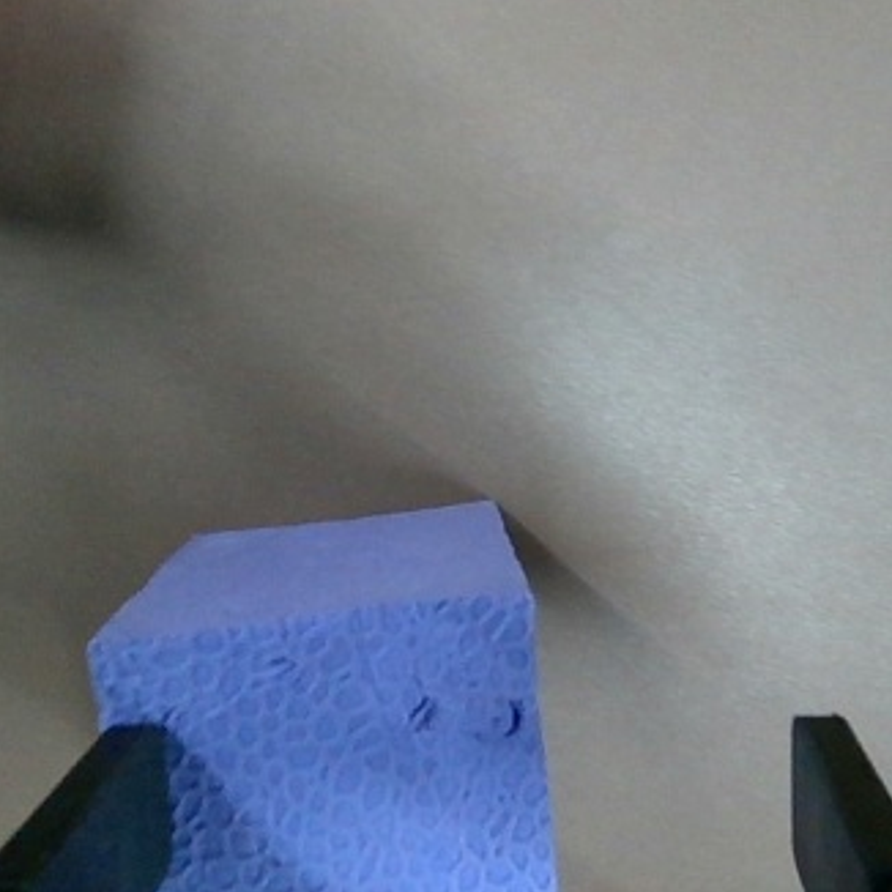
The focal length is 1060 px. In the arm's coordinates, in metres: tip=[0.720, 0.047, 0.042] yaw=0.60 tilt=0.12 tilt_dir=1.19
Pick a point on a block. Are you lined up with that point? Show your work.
Block: at (337, 674)
Spot straight below the gripper: (482, 736)
Error right in the image ≈ -0.020 m
Error up in the image ≈ 0.017 m
Image right, in the arm's axes = (cos(yaw), sin(yaw)) = (cos(0.60), sin(0.60)) = (0.825, 0.565)
Image up, in the arm's axes = (-sin(yaw), cos(yaw)) = (-0.565, 0.825)
Move = error right × image right + error up × image up = -0.020 × (0.825, 0.565) + 0.017 × (-0.565, 0.825) = (-0.026, 0.003) m
Goal = tip + move = (0.720, 0.047) + (-0.026, 0.003) = (0.694, 0.050) m
Length of the move = √((-0.026)² + 0.003²) = 0.026 m
Lined up (within 0.02 m)? 0.026 ≥ 0.02, so no
